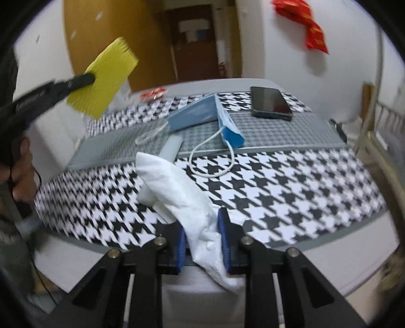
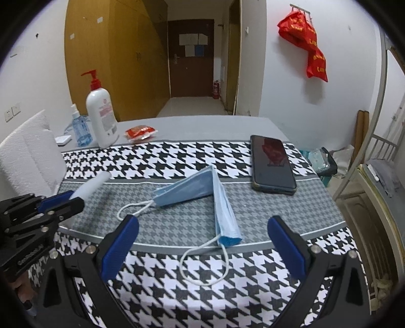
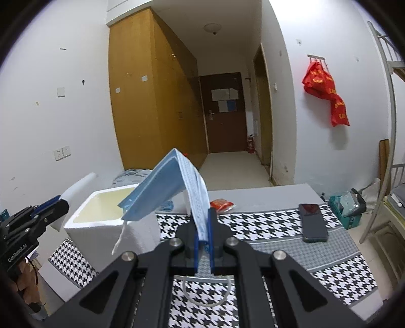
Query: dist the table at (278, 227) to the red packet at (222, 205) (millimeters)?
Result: About 192 millimetres.
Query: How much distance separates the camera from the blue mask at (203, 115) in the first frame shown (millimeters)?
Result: About 236 millimetres.
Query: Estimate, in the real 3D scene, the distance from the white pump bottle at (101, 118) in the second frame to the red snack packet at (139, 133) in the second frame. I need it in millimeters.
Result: That's roughly 102 millimetres.
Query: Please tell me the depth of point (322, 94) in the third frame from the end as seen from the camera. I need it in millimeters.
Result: Approximately 1044 millimetres.
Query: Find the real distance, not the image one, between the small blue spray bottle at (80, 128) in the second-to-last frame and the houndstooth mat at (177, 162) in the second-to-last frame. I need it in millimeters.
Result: Estimated: 321 millimetres.
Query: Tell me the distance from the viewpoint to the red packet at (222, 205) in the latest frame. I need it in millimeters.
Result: Estimated at 490 millimetres.
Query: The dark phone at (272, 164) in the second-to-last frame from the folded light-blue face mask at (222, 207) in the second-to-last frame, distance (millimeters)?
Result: 149 millimetres
